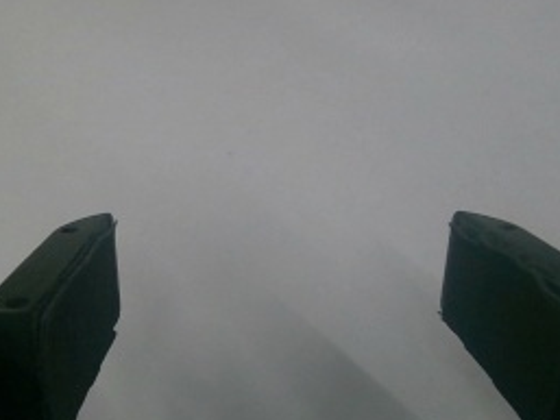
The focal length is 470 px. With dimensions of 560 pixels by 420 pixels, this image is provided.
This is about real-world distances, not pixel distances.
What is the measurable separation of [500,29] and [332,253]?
157 millimetres

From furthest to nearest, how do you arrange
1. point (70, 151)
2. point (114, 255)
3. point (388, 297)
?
point (70, 151)
point (388, 297)
point (114, 255)

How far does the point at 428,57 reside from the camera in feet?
0.689

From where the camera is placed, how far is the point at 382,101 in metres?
0.189

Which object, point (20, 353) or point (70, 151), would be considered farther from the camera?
point (70, 151)

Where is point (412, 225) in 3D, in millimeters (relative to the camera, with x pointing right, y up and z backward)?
(41, -5, -153)

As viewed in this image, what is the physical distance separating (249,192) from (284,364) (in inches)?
2.26

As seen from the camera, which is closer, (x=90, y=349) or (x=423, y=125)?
(x=90, y=349)

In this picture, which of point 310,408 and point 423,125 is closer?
point 310,408

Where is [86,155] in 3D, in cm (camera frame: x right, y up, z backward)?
(-6.7, 1.9, -15.8)

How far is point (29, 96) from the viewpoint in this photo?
0.173 meters

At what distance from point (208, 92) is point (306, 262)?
0.272 feet

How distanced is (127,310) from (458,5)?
215 millimetres

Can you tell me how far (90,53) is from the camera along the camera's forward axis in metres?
0.192

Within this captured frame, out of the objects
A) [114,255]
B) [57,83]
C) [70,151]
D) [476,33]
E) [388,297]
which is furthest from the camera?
[476,33]

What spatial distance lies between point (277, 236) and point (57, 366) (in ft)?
0.286

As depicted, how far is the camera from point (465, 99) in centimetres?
19.5

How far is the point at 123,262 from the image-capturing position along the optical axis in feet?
0.442

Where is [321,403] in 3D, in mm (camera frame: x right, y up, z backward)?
(10, -47, -117)

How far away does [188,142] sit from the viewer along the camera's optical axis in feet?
0.545

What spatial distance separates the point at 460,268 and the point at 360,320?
43 mm

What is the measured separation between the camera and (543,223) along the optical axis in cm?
15.9

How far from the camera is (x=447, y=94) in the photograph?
196mm
